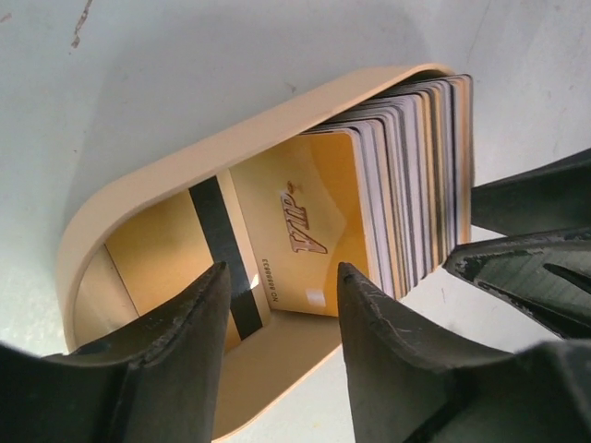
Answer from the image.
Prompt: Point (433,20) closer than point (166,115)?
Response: No

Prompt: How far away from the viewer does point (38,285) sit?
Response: 138 millimeters

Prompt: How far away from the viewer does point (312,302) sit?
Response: 183 millimeters

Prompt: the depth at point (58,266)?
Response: 133 millimeters

